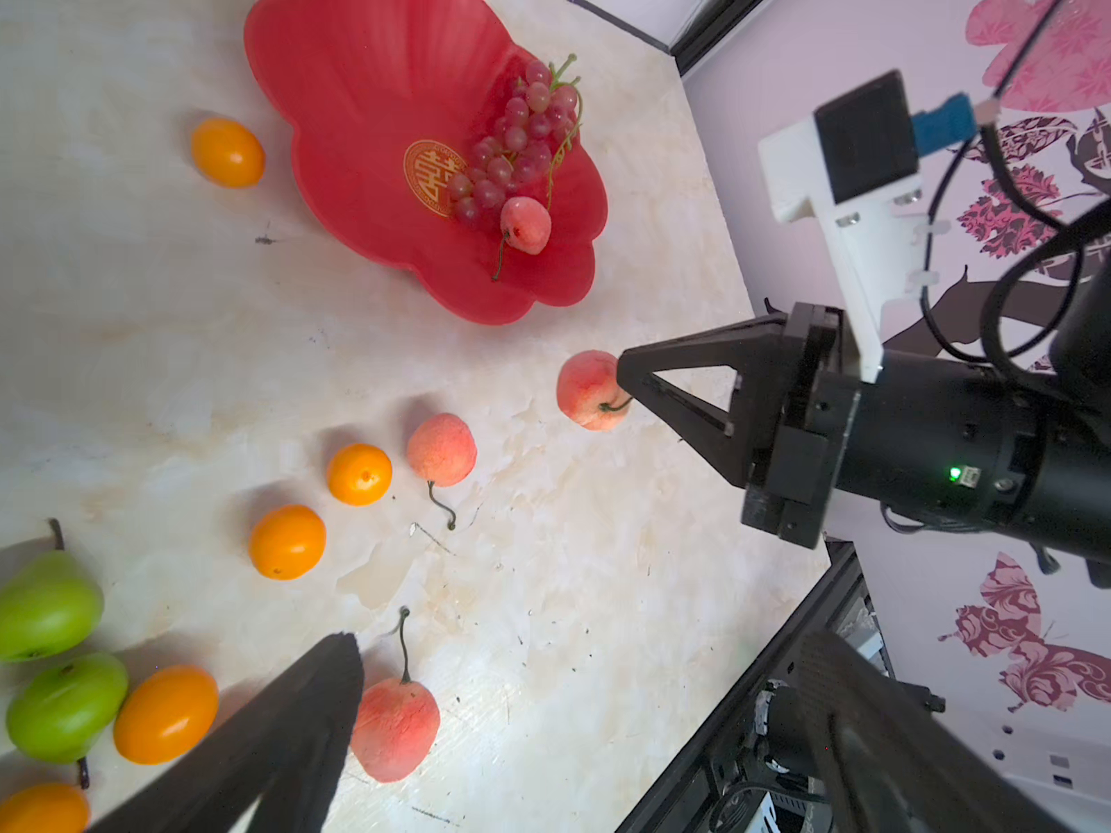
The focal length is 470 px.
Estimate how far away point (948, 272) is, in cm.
54.9
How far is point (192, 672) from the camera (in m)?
0.195
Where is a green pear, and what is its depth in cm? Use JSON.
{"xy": [57, 718], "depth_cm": 16.4}
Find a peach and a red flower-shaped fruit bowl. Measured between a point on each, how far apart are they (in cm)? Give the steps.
Peach: pixel (594, 400), depth ~ 25.3 cm
Red flower-shaped fruit bowl: pixel (385, 79), depth ~ 33.7 cm
Gap across the image ~ 26.3 cm
Depth gap = 33.7 - 25.3 = 8.4 cm
Total distance = sqrt(gap across the image**2 + depth gap**2) = sqrt(26.3**2 + 8.4**2) = 27.6 cm
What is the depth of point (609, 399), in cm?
25.3
